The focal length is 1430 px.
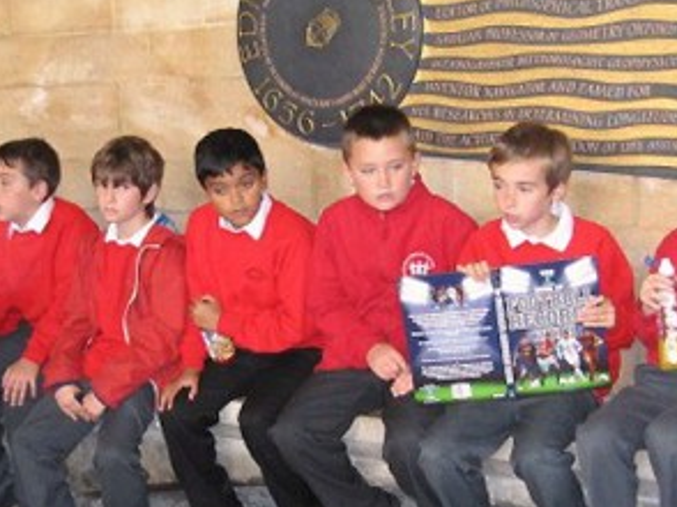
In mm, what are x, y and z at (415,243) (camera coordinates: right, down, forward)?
(236, -31, 4391)

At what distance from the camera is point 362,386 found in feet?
14.1

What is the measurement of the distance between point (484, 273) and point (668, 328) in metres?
0.52

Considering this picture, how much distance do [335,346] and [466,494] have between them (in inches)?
26.5

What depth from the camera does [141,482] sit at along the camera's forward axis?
442 cm

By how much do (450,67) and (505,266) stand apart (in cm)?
111

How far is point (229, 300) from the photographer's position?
180 inches

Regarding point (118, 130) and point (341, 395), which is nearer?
point (341, 395)

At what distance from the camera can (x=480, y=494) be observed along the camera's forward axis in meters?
3.99

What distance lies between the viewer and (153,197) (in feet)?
15.5

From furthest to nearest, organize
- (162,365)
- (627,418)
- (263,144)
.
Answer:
(263,144), (162,365), (627,418)

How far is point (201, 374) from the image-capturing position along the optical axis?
4.55 metres

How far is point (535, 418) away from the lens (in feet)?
13.0

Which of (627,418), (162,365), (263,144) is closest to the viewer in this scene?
(627,418)

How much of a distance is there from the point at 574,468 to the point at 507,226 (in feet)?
2.38

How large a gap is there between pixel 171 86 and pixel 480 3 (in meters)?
1.41

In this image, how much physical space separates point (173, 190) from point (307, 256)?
131 centimetres

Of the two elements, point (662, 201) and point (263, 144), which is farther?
point (263, 144)

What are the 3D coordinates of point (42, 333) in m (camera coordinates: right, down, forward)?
(-1.00, 0.27, 4.79)

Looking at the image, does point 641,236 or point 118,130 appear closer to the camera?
point 641,236

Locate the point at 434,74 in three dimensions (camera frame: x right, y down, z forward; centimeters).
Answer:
(33, -61, 493)

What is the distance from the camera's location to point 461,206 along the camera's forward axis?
4957 millimetres

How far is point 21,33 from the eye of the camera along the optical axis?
6.04m
